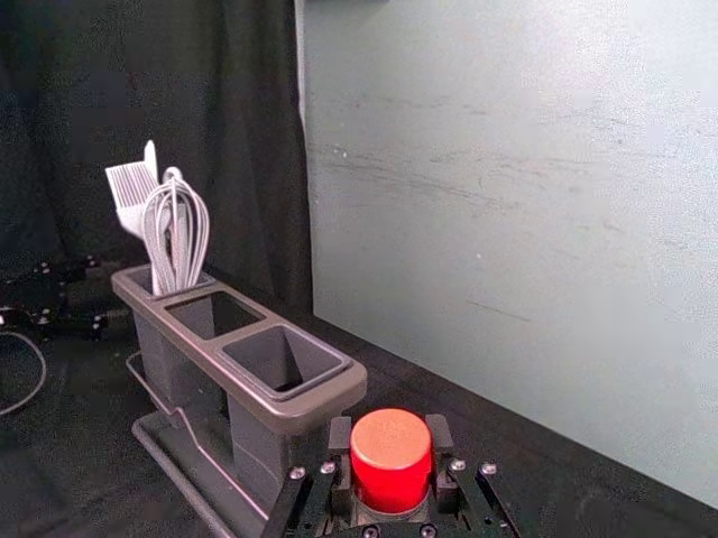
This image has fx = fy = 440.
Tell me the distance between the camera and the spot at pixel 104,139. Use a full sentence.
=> The distance between the lens and the spot at pixel 104,139 is 78.9cm.
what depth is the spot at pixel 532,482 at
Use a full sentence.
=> The distance between the lens and the spot at pixel 532,482 is 37.2cm.
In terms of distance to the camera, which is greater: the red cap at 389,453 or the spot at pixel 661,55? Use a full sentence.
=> Between the red cap at 389,453 and the spot at pixel 661,55, the greater distance from the camera belongs to the spot at pixel 661,55.
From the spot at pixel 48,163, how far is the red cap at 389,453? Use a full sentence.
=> Between the spot at pixel 48,163 and the red cap at 389,453, the distance is 84.5cm.
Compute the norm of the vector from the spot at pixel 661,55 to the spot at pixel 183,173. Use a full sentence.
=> The Euclidean distance from the spot at pixel 661,55 to the spot at pixel 183,173 measures 81.0cm.
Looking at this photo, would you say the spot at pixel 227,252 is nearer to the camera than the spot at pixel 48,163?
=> no
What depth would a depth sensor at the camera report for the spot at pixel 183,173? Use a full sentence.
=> The camera's distance to the spot at pixel 183,173 comes out to 89.3cm.
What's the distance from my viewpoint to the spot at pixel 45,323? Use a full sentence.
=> The spot at pixel 45,323 lies at roughly 39.6cm from the camera.
